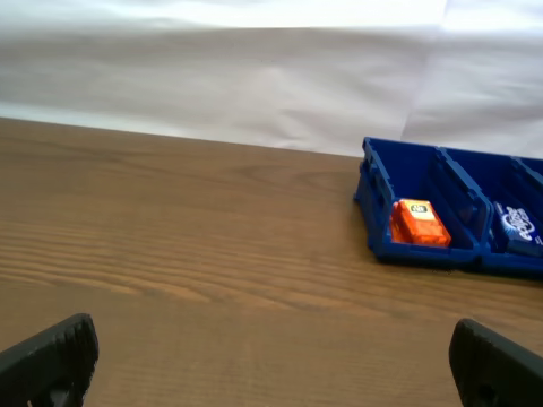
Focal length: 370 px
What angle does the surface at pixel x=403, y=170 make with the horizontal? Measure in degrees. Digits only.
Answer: 84
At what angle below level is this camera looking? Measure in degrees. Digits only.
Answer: 32
